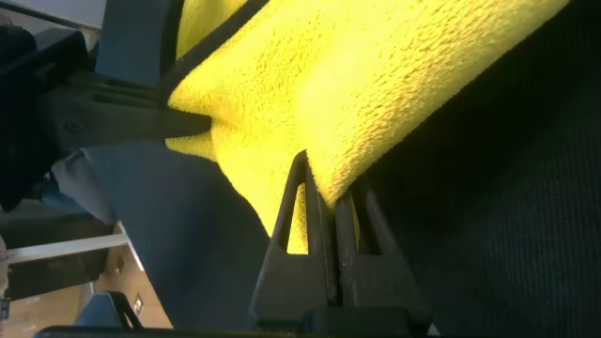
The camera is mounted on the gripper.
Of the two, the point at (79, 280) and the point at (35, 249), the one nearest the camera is the point at (35, 249).
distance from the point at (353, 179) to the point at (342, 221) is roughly 1.8 cm
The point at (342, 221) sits 9.5 cm from the camera.
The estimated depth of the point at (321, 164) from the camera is 10.7 cm.
